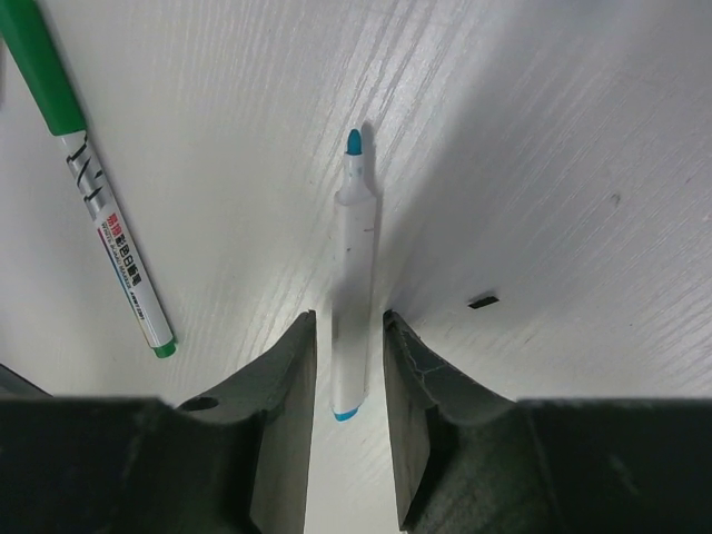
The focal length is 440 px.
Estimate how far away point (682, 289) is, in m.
0.114
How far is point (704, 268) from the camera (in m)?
0.110
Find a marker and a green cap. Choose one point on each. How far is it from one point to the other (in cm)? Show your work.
Marker: pixel (354, 200), depth ~ 12.7 cm
Green cap: pixel (23, 28), depth ~ 13.3 cm
Gap in the image plane ~ 11.6 cm
Depth gap = 13.3 - 12.7 = 0.6 cm
Total distance = sqrt(gap in the image plane**2 + depth gap**2) = sqrt(11.6**2 + 0.6**2) = 11.6 cm
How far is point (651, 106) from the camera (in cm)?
9.7
